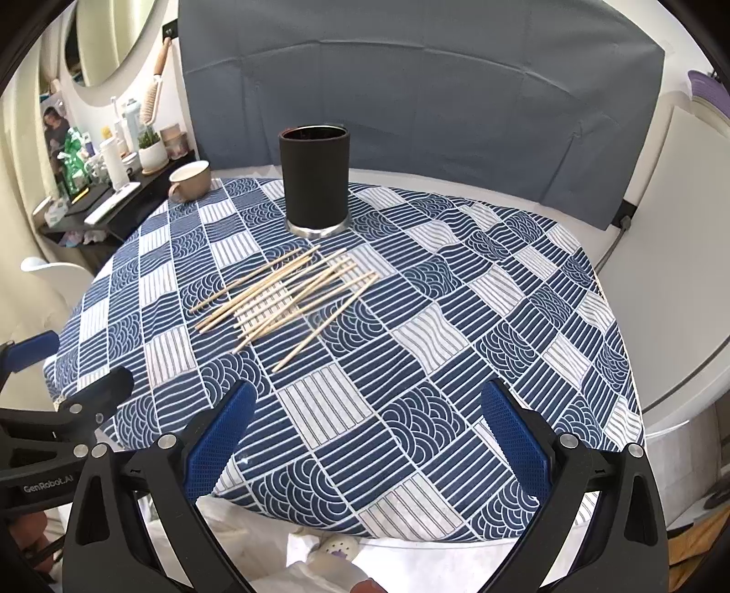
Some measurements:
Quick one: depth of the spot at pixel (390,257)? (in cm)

42.3 centimetres.

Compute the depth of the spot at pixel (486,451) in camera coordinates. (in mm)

244 millimetres.

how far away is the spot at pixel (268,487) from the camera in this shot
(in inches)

8.4 inches.

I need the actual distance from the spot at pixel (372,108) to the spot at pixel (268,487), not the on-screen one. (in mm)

658 millimetres.

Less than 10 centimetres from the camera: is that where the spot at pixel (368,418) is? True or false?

False.

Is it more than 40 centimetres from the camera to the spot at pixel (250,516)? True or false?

False.

